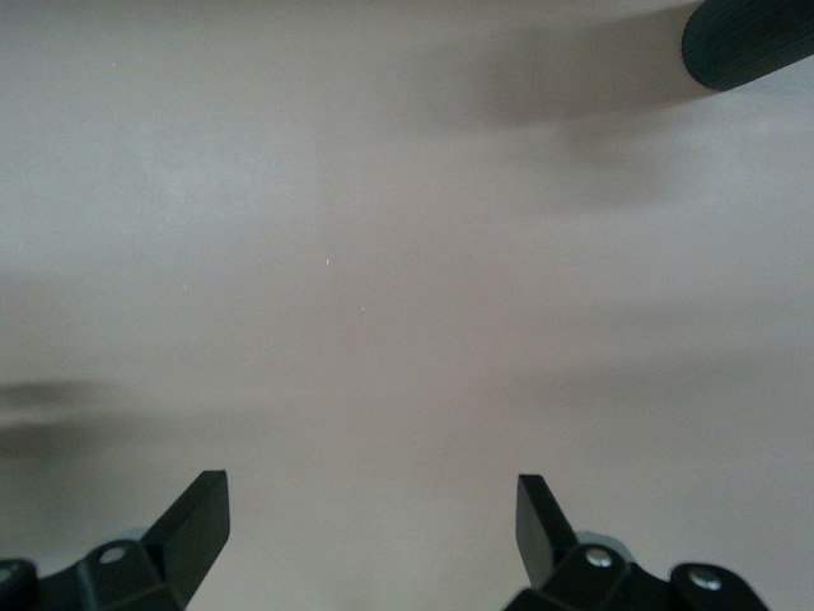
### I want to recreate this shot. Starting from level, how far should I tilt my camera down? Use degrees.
about 80 deg

